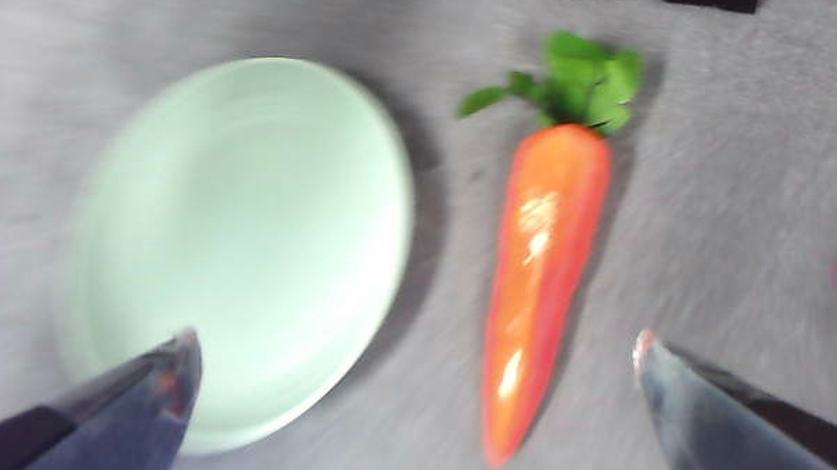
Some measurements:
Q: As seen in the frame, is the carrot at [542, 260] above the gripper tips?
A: Yes.
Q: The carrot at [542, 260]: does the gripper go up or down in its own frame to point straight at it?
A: Down.
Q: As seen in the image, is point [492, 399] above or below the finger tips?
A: Below.
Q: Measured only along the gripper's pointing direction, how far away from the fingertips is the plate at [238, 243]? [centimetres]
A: 20.2 cm.
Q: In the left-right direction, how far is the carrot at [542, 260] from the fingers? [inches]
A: Right: 1.9 in.
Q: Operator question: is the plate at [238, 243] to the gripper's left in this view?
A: Yes.
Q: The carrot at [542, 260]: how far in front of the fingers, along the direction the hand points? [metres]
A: 0.118 m.
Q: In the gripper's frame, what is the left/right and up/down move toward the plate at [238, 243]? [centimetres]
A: Left: 10.0 cm and down: 6.0 cm.
